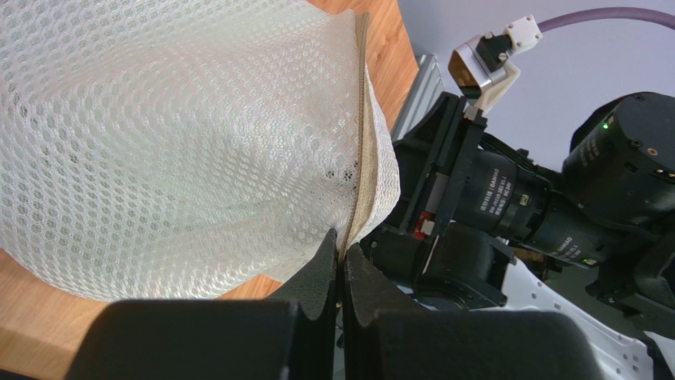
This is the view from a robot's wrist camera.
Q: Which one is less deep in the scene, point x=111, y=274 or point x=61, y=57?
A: point x=61, y=57
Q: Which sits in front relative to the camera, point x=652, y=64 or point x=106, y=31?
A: point x=106, y=31
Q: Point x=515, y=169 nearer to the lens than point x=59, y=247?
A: no
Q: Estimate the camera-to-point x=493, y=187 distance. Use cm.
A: 22.6 centimetres
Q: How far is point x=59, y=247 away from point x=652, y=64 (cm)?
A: 60.9 centimetres
